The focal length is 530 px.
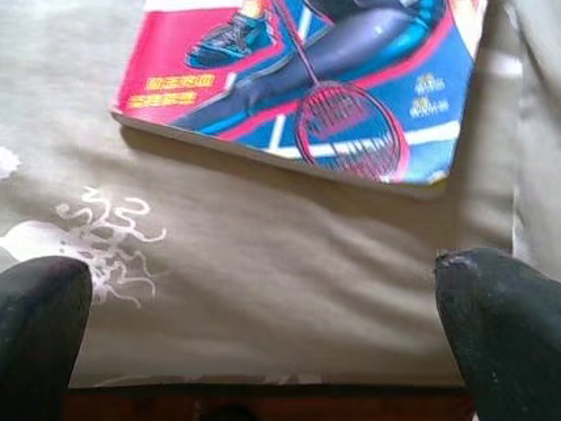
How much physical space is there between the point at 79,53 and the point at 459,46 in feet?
0.452

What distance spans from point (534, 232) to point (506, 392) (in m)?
0.109

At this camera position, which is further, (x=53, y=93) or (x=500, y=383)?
(x=53, y=93)

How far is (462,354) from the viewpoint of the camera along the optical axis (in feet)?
0.306

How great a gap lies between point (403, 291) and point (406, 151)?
5.0 centimetres

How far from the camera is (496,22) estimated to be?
0.192 m

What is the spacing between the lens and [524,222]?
0.178m

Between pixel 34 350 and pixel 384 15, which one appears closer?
pixel 34 350

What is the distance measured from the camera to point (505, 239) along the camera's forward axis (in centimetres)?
18.6

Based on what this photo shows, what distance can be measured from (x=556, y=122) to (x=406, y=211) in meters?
0.054

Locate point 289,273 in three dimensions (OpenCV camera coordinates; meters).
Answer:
(0.003, 0.023, 0.193)

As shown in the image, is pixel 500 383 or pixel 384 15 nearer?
pixel 500 383

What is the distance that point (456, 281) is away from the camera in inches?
3.71

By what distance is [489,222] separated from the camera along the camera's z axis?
18.6 cm

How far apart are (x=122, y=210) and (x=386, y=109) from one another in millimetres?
102

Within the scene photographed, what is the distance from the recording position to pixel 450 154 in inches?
7.33

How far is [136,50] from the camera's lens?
0.193 metres

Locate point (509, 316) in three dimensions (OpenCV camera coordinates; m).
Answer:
(0.033, 0.016, 0.078)

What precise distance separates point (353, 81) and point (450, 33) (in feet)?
0.125

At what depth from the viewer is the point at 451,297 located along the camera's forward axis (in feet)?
0.314

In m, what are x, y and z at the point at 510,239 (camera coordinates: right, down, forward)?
(0.079, 0.010, 0.186)
